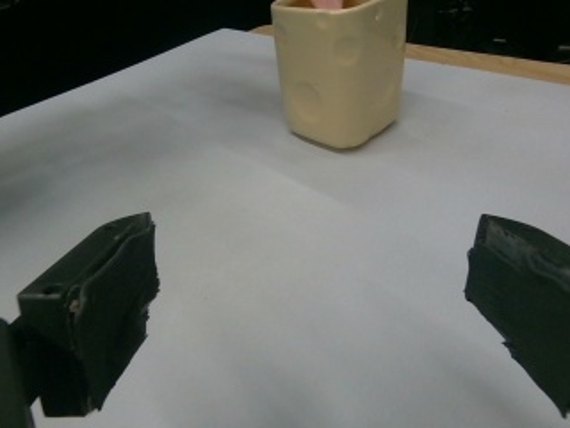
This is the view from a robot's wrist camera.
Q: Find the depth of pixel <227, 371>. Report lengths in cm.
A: 19.0 cm
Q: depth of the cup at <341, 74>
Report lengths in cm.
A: 27.5 cm
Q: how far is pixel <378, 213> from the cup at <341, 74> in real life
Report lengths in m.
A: 0.102 m
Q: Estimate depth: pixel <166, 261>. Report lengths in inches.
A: 9.9 in
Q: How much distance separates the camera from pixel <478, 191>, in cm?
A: 26.6 cm
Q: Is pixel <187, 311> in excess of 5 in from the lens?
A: yes
